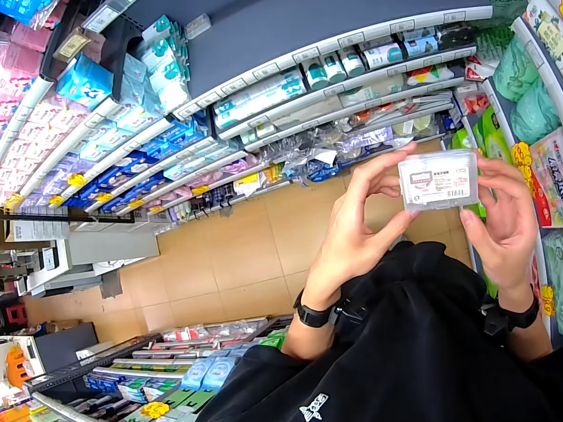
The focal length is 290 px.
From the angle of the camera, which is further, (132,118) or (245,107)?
(245,107)

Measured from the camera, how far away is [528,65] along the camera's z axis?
0.453m

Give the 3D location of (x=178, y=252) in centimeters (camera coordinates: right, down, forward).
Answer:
(-72.3, 28.3, 193.6)

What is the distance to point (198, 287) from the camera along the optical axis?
1.930m

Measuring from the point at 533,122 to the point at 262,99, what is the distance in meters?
0.778

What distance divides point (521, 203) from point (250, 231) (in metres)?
1.677

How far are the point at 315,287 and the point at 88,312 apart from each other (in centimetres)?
314.2

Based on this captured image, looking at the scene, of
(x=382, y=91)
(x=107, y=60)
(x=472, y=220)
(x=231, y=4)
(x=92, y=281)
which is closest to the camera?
(x=472, y=220)

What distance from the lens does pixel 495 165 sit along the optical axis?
0.221 m

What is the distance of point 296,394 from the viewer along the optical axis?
0.888 feet

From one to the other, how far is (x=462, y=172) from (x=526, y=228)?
9.0 cm

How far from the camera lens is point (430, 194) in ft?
0.841

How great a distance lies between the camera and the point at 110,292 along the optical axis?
2275 mm

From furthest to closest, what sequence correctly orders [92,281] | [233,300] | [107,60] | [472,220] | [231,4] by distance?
[92,281] → [233,300] → [231,4] → [107,60] → [472,220]

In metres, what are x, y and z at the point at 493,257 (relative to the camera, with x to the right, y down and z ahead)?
(0.214, 0.045, 0.234)

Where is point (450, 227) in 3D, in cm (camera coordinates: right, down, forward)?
(92.4, 7.9, 139.9)

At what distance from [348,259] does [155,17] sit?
862mm

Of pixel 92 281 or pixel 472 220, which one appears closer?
pixel 472 220

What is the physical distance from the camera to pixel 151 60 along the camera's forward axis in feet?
2.209

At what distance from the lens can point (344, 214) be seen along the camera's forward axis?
28.2 centimetres

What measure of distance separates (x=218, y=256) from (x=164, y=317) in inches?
28.87

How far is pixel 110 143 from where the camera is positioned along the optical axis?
2.527 ft

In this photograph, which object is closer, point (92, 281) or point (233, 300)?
point (233, 300)
